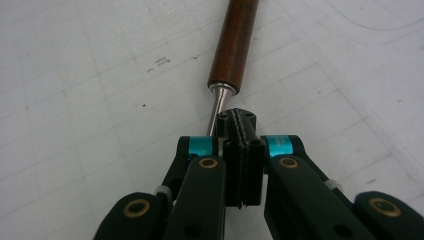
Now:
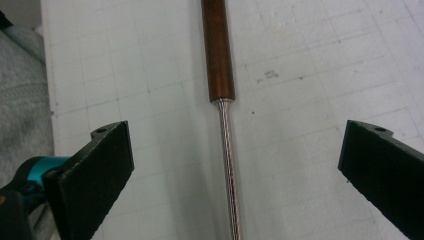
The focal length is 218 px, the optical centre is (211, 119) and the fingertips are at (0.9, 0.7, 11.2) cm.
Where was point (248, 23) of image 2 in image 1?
[136, 17]
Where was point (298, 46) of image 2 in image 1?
[189, 28]
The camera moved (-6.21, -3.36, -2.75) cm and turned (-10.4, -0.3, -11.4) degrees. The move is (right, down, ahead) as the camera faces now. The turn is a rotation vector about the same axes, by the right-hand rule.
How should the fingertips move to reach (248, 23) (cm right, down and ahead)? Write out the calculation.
Match in image 1: (136, 17)
Lens distortion: small
Without the rotation = (136, 17) rotated by (10.4, 0.3, 11.4) degrees = (157, -51)
Parallax in x = 157 - 248 = -91 px
Pixels from centre = 157 - 211 = -54 px
Depth = (focal length * move right - pixels from centre * move ahead) / parallax = (218 * (-6.21) - (-54) * (-2.75)) / (-91) = (-1353.78 - 148.5) / (-91) = -1502.28 / (-91) = 16.5 cm
Right of the camera = (x - centre x) * depth / focal length = (248 - 211) * 16.5 / 218 = 2.8 cm
Down from the camera = (y - centre y) * depth / focal length = (23 - 119) * 16.5 / 218 = -7.3 cm
From the fingertips = (right, down, depth) - fingertips = (2.8, -7.3, 16.5) - (0.9, 0.7, 11.2) = (1.9, -8.0, 5.3) cm
Between the fingers? no
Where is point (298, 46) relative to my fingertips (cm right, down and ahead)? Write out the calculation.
Match in image 1: (189, 28)
Lens distortion: small
Without the rotation = (189, 28) rotated by (10.4, 0.3, 11.4) degrees = (212, -25)
Parallax in x = 212 - 298 = -86 px
Pixels from centre = 212 - 211 = 1 px
Depth = (focal length * move right - pixels from centre * move ahead) / parallax = (218 * (-6.21) - 1 * (-2.75)) / (-86) = (-1353.78 - (-2.75)) / (-86) = -1351.03 / (-86) = 15.7 cm
Right of the camera = (x - centre x) * depth / focal length = (298 - 211) * 15.7 / 218 = 6.3 cm
Down from the camera = (y - centre y) * depth / focal length = (46 - 119) * 15.7 / 218 = -5.3 cm
From the fingertips = (right, down, depth) - fingertips = (6.3, -5.3, 15.7) - (0.9, 0.7, 11.2) = (5.4, -6.0, 4.5) cm
Between the fingers? no
